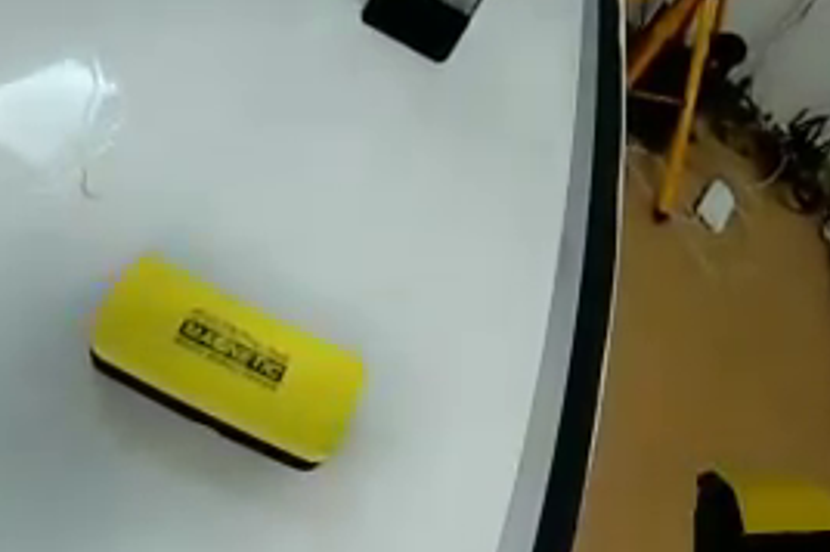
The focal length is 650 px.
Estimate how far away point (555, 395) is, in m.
0.32
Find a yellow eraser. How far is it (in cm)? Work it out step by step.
Location: (199, 351)
Edge pixels: (103, 302), (347, 423)
Apparent size = √((347 − 103)² + (423 − 302)²) = 272 px
True size ≈ 11.0 cm
Distance from the camera = focal length × true size ÷ apparent size = 650 × 11.0 ÷ 272 = 26.3 cm
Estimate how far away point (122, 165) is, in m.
0.33
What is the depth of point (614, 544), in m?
1.08
